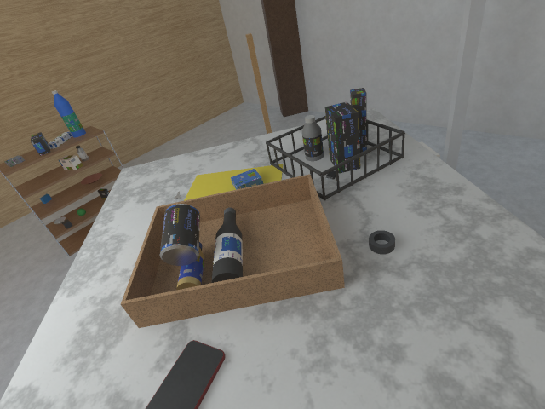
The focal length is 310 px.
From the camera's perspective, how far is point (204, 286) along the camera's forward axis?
0.552 m

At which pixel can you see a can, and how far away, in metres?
(180, 235), 0.603 metres

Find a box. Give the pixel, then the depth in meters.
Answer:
(247,179), 0.918 meters

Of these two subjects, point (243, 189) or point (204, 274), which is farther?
point (243, 189)

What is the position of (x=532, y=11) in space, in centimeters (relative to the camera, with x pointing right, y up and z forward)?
(167.4, 124.1, 201.4)

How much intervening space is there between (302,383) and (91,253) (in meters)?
0.643

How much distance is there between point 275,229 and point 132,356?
0.384 m

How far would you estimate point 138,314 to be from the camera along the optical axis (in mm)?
577

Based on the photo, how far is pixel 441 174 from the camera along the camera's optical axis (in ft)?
2.648

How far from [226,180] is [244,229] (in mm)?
269

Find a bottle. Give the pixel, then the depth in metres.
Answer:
(312, 140), 0.942 metres

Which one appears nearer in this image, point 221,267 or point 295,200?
point 221,267

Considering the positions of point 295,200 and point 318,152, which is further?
point 318,152

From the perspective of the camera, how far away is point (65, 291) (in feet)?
2.364

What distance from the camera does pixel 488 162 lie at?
224.7 cm

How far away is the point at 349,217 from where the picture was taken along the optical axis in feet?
2.427

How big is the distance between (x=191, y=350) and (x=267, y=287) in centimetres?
16.6

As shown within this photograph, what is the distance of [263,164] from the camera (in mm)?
1033

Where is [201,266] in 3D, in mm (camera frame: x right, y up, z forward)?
(-149, -130, 658)

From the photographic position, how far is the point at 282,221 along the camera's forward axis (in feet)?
2.525
